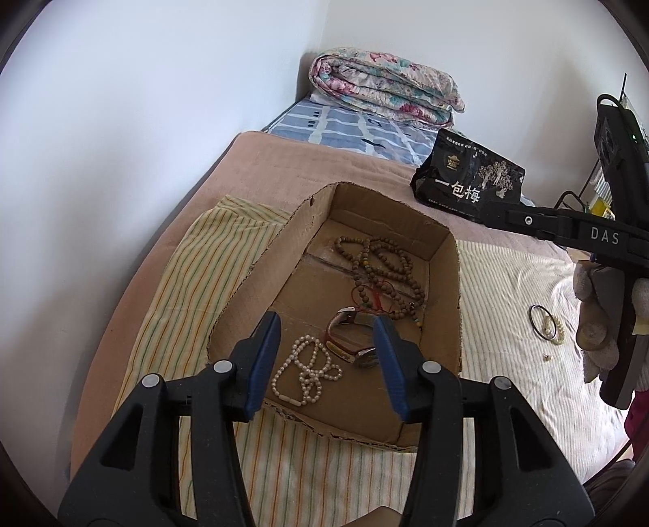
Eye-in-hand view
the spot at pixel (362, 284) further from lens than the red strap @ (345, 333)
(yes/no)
yes
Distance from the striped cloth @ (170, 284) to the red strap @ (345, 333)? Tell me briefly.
About 18.6 cm, straight-line.
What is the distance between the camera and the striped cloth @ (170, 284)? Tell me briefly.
22.6 cm from the camera.
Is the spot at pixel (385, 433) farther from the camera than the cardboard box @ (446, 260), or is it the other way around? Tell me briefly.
The more distant is the cardboard box @ (446, 260).
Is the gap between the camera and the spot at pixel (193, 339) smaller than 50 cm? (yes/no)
yes
